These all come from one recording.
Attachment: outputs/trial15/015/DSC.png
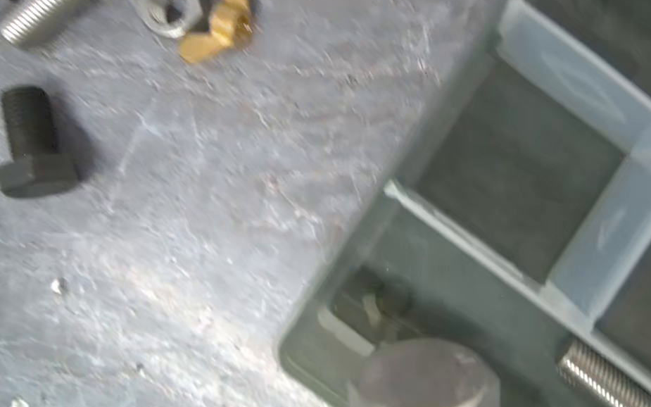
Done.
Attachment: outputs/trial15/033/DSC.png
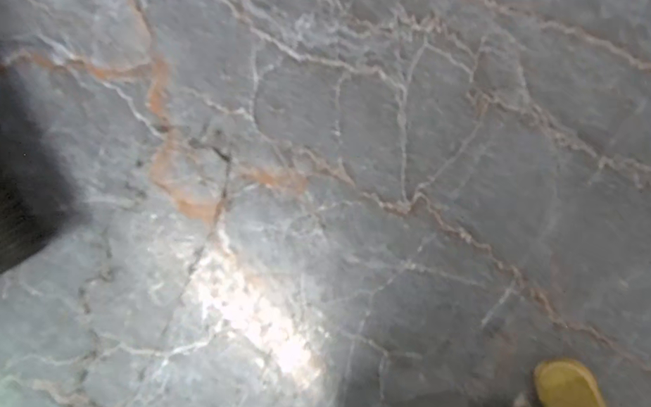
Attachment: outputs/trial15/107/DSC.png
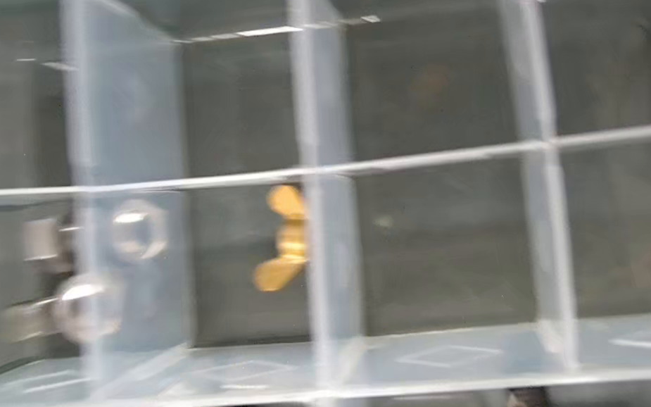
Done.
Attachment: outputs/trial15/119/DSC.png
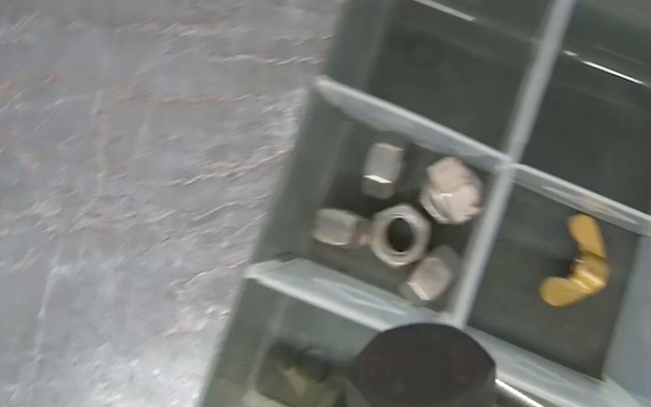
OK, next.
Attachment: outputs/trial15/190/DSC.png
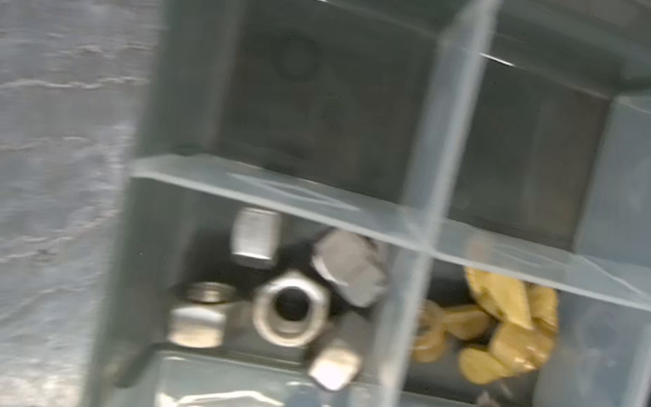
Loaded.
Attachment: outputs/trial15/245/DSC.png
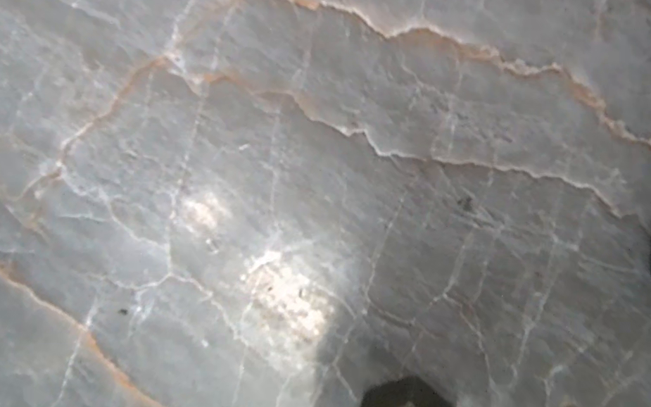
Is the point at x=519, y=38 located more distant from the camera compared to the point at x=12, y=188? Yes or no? No
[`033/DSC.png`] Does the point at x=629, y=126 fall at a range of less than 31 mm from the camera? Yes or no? No
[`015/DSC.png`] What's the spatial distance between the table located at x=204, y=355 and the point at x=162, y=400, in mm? 26 mm
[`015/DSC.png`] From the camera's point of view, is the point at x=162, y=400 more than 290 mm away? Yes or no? No
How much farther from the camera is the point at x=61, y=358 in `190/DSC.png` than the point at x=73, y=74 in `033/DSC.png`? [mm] 86 mm
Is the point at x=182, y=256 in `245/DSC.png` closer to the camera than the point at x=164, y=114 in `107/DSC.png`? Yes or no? Yes
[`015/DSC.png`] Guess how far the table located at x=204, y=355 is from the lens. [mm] 221 mm
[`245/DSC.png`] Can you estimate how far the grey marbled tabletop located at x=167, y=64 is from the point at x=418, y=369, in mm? 80 mm
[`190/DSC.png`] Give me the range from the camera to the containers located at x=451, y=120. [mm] 121 mm
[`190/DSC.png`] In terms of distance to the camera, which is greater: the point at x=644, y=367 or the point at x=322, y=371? The point at x=322, y=371
